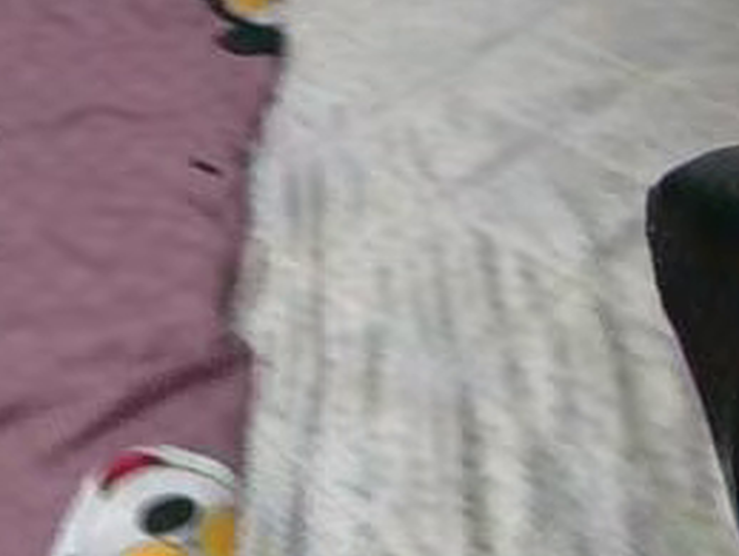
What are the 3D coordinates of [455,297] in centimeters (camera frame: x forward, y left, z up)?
(64.0, -4.2, -0.9)

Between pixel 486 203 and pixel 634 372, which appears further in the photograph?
pixel 486 203

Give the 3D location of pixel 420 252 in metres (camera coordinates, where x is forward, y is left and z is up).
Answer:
(0.665, -0.026, 0.015)

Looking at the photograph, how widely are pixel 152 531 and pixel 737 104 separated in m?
0.469

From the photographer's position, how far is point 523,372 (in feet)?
1.984

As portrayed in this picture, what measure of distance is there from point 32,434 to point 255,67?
333mm

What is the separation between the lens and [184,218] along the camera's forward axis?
646 millimetres

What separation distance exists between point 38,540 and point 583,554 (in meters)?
0.232

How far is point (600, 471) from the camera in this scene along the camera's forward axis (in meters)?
0.565

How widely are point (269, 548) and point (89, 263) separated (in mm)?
185

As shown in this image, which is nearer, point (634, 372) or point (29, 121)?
point (634, 372)

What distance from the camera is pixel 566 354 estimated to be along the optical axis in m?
0.613

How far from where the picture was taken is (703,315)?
10.3 cm

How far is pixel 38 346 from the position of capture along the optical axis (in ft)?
1.873

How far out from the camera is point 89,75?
0.751 meters

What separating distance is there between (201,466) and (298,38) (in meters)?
0.386

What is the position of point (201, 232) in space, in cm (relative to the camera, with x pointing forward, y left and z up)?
(63.7, 9.4, 2.5)

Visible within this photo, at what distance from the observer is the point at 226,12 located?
0.802 metres

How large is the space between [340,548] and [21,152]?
0.322 m

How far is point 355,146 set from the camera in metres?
0.733
